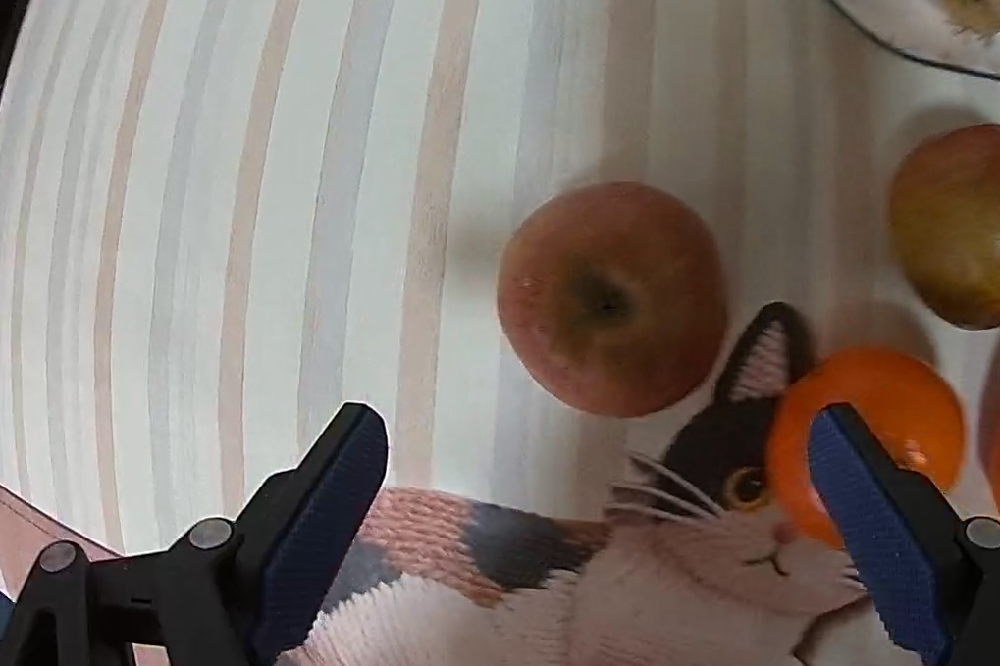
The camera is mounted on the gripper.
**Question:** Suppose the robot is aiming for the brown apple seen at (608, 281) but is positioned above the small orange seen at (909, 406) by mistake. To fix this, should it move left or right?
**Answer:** Left

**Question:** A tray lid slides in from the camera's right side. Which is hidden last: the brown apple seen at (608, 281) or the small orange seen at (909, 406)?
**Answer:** The brown apple

